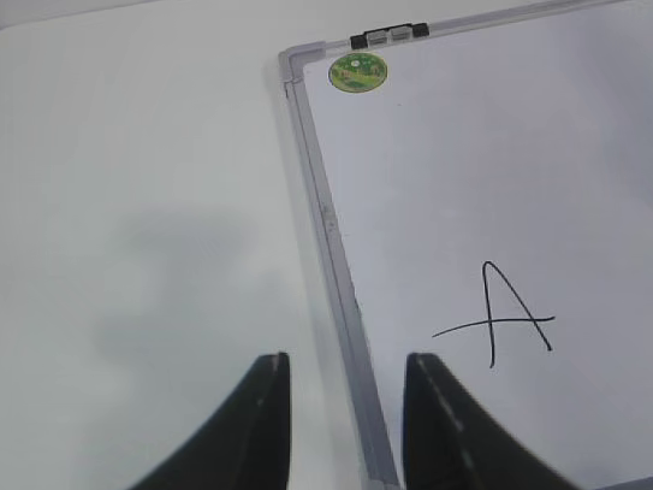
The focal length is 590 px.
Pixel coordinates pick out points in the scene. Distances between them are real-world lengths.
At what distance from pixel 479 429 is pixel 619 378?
1.025 feet

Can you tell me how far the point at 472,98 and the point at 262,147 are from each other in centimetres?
18.2

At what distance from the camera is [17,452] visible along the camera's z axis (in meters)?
0.363

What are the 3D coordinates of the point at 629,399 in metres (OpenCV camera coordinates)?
(0.177, 0.090, 0.347)

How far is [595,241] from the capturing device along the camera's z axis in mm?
409

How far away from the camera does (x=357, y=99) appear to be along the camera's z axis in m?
0.511

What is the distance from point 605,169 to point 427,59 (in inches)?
7.25

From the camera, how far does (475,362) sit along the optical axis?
368 millimetres

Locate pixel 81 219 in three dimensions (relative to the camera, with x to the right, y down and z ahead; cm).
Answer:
(-19.0, -2.0, 46.3)

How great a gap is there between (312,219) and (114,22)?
33.6cm

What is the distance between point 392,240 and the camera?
1.395ft

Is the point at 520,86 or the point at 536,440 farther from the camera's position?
the point at 520,86

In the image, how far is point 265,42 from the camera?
56.9 centimetres

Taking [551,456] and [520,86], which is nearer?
[551,456]

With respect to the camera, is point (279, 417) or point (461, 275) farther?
point (461, 275)

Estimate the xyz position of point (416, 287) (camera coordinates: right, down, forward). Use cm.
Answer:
(6.1, 2.9, 40.2)

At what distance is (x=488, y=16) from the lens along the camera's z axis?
0.558 meters

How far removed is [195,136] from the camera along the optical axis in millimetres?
505

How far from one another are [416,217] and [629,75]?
23.4 cm

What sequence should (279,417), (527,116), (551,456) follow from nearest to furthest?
(279,417) < (551,456) < (527,116)

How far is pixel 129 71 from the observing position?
562mm

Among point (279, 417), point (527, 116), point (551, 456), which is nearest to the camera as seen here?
point (279, 417)

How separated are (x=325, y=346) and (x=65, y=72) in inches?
15.10
